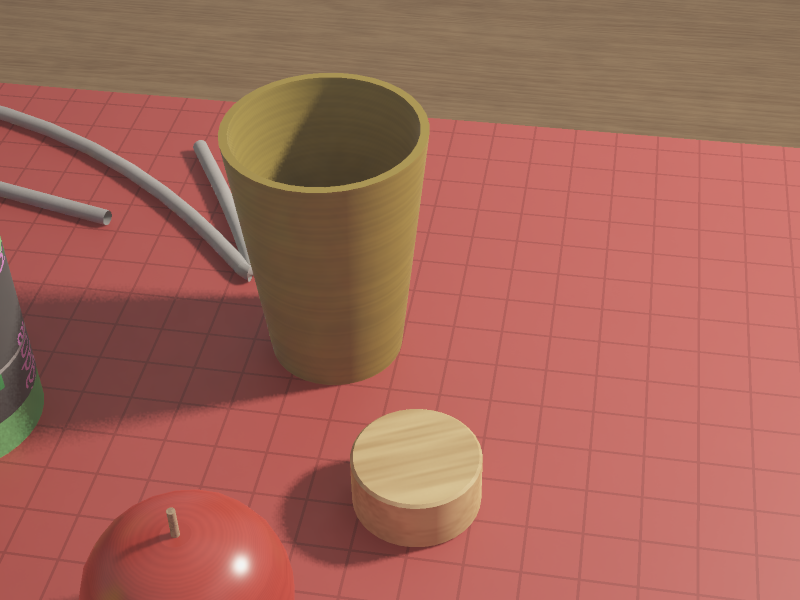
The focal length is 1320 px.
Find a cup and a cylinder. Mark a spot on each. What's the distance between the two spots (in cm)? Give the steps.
Cup: pixel (334, 234), depth ≈ 43.3 cm
Cylinder: pixel (416, 477), depth ≈ 42.9 cm
Difference in the image plane ≈ 8.3 cm
Depth difference = 43.3 - 42.9 = 0.4 cm
Straight-line distance = √(difference in the image plane² + depth difference²) = √(8.3² + 0.4²) = 8.3 cm
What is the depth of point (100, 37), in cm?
231.7
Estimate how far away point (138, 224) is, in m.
0.565
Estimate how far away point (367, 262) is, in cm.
44.7
